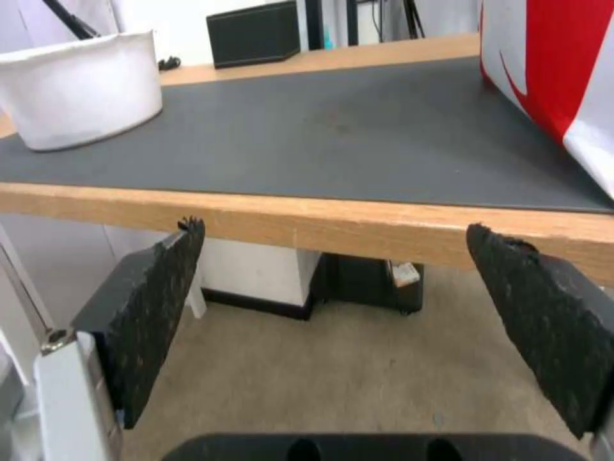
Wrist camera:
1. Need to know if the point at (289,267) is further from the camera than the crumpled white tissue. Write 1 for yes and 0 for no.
not in view
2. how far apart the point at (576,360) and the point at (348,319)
116.7 cm
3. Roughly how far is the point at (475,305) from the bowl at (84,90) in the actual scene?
125.2 cm
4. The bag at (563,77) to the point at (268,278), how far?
113.2 cm
